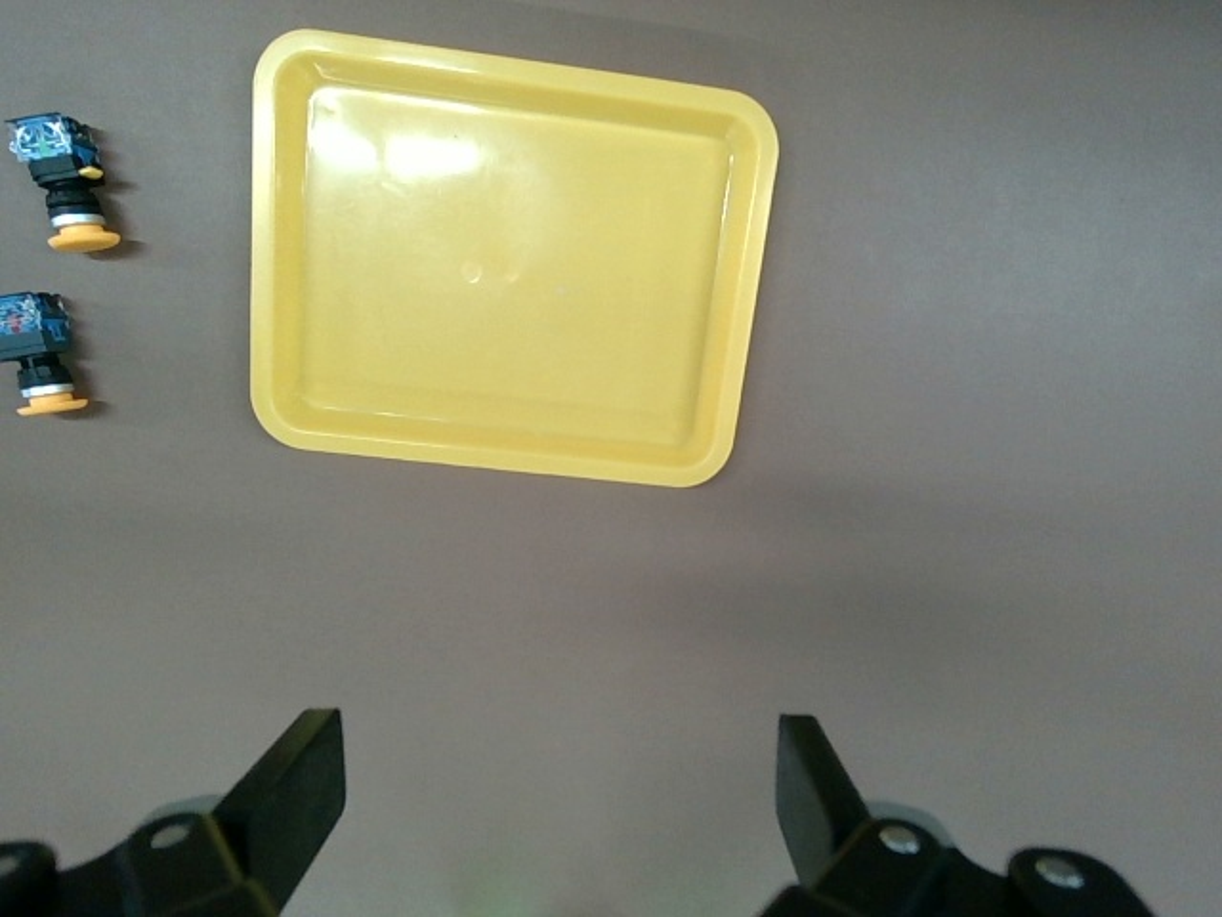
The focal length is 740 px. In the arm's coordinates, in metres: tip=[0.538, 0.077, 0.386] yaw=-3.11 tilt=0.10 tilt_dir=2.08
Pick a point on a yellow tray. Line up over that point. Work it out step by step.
Yellow tray: pixel (506, 256)
Spot straight below the gripper: (572, 437)
Offset right in the picture ≈ -0.043 m
Offset up in the picture ≈ 0.128 m
Picture right, in the arm's axes = (cos(yaw), sin(yaw)) = (cos(-3.11), sin(-3.11)) = (-1.000, -0.032)
Picture up, in the arm's axes = (-sin(yaw), cos(yaw)) = (0.032, -1.000)
Move = offset right · picture right + offset up · picture up = -0.043 · (-1.000, -0.032) + 0.128 · (0.032, -1.000) = (0.047, -0.127) m
New position = tip + move = (0.538, 0.077) + (0.047, -0.127) = (0.585, -0.050) m
Length of the move = √(0.047² + (-0.127)²) = 0.135 m
Lined up before the move (within 0.02 m)? 0.135 ≥ 0.02, so no
